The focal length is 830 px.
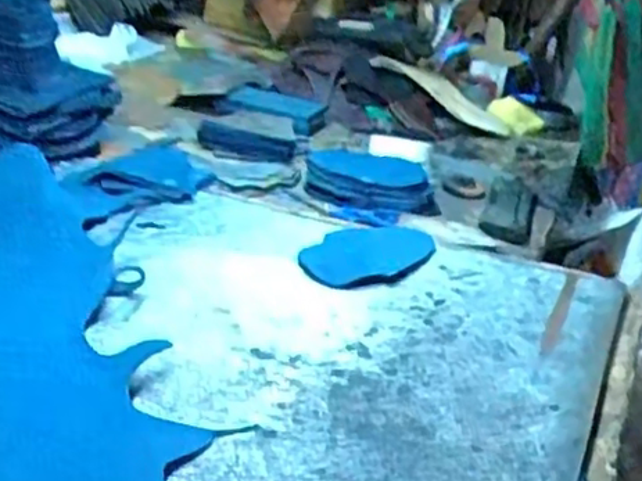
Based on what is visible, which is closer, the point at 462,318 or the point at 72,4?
the point at 462,318

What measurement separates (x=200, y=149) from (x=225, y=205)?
0.18 meters

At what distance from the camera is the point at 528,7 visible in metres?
1.77

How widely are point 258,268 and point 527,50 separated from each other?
0.88m

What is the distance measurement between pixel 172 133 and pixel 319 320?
19.65 inches

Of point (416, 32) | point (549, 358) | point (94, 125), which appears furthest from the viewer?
point (416, 32)

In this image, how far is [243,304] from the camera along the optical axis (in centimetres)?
69.5

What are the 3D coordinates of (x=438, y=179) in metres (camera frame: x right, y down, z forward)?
(0.146, -0.076, 1.024)

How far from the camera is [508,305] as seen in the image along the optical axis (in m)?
0.71

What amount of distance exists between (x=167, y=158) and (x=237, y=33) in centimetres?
64.9

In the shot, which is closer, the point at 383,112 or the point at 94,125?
the point at 94,125

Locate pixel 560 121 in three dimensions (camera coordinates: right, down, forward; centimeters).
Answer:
(40.6, -20.2, 139.0)

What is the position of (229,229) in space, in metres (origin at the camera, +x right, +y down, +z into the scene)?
(-0.088, -0.011, 0.811)

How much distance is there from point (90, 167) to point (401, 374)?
444mm

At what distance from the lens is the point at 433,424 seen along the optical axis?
57.4 cm

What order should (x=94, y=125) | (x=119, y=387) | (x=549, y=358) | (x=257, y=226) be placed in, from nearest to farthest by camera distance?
(x=119, y=387) < (x=549, y=358) < (x=257, y=226) < (x=94, y=125)

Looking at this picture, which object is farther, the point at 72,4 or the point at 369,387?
the point at 72,4

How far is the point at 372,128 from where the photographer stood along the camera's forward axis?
1270 mm

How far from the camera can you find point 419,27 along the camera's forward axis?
145.0 cm

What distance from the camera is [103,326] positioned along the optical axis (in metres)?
0.65

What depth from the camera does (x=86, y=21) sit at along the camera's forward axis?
4.609ft

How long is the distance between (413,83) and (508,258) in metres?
0.60

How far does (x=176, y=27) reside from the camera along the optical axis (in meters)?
1.49
